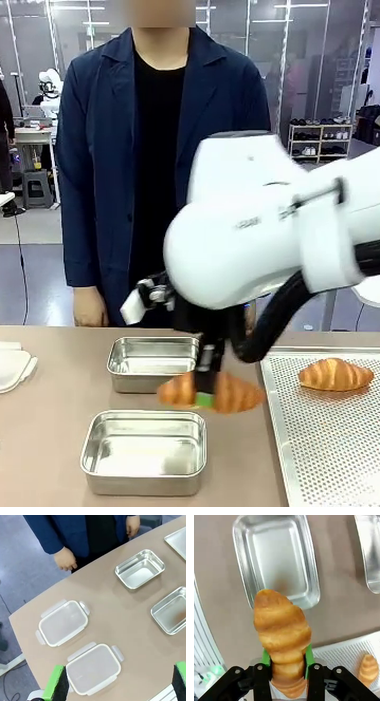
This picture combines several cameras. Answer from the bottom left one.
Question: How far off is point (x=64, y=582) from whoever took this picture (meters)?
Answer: Around 0.821 meters.

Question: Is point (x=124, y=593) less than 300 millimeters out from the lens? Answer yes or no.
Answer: No.

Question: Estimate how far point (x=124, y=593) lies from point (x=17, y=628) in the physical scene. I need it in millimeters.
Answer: Around 474 millimeters.

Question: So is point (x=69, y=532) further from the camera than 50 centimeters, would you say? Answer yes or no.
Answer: Yes.

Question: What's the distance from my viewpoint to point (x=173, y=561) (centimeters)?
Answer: Around 77.6 centimeters.

